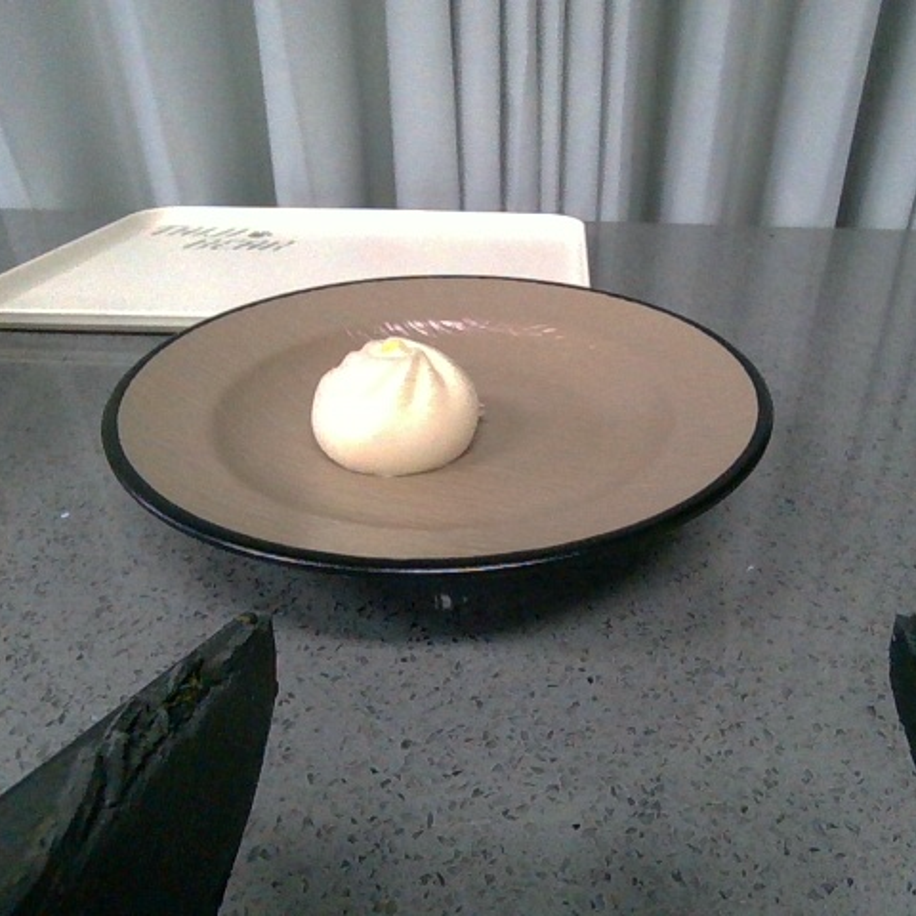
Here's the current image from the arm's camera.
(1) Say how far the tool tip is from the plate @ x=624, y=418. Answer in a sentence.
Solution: The plate @ x=624, y=418 is 0.200 m away.
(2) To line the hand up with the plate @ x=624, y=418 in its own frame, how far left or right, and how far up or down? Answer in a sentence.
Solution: Move 0.038 m to the right and 0.061 m down.
